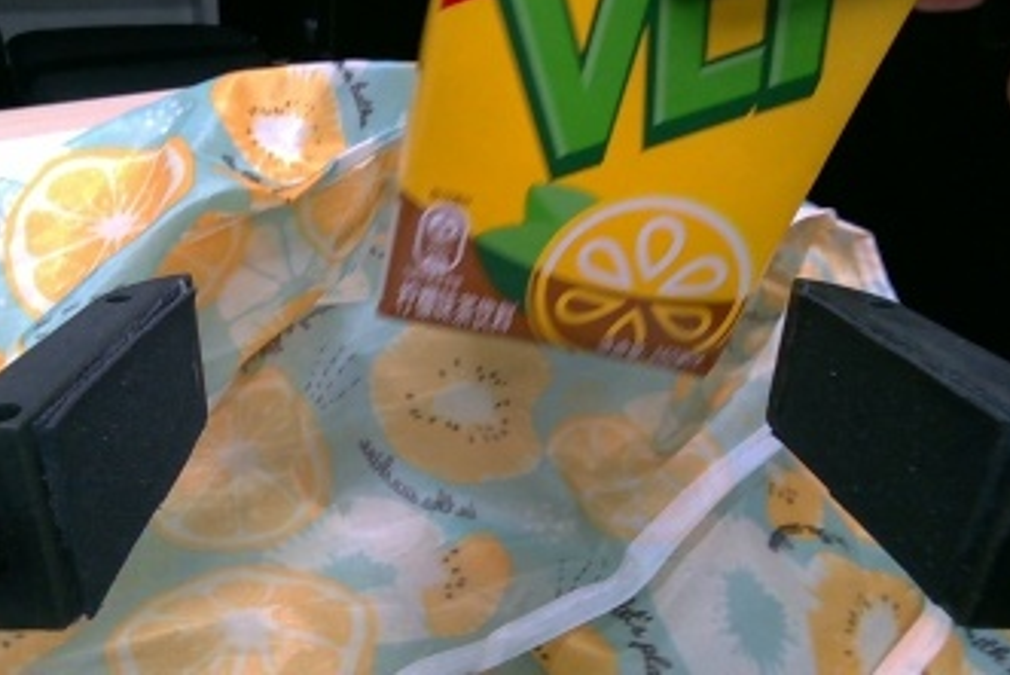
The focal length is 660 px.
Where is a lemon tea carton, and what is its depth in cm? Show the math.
Location: (642, 90)
Endpoints: (418, 90), (821, 158)
Span in the image = sqrt((821 - 418)**2 + (158 - 90)**2) = 409 px
Actual span ~ 6.2 cm
Distance from the camera = focal length * actual span / span in the image = 660 * 6.2 / 409 = 10.0 cm
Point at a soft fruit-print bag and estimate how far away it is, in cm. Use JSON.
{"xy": [465, 502], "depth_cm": 16.4}
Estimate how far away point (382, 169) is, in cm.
19.3
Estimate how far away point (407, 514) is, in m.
0.165
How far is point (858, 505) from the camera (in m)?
0.082
